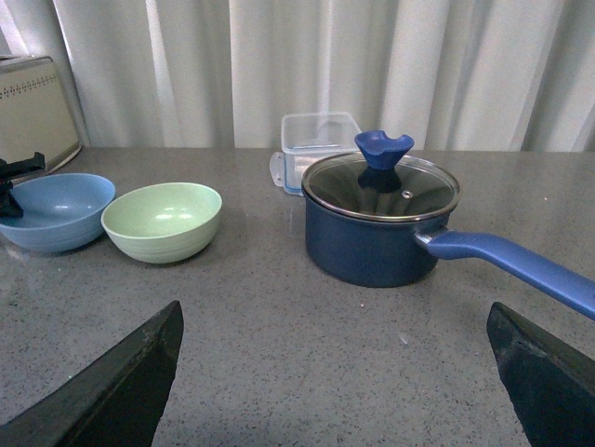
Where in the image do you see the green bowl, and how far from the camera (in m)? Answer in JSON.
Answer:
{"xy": [163, 220], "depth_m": 0.488}

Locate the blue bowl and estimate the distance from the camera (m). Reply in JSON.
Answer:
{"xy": [53, 210], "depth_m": 0.499}

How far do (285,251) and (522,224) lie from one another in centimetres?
33.2

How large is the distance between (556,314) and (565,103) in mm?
554

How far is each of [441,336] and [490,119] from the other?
0.56 metres

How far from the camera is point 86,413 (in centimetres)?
6.2

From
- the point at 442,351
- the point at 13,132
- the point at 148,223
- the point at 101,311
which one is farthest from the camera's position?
the point at 13,132

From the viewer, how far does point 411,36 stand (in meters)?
0.65

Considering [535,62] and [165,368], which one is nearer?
[165,368]

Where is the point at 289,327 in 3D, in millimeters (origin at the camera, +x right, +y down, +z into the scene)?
(-8, 93, 346)

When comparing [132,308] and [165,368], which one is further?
[132,308]

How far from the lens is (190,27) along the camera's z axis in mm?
657

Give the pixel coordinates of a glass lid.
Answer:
[382, 182]

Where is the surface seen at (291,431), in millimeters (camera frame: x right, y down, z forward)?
(-5, 144, 261)

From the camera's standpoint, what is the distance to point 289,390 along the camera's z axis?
11.35 inches

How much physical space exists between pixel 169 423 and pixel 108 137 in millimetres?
671

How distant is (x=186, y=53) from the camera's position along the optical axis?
2.224ft

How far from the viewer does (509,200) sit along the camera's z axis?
22.44 inches

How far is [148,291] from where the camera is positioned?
1.276 ft

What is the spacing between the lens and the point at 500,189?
1.985ft
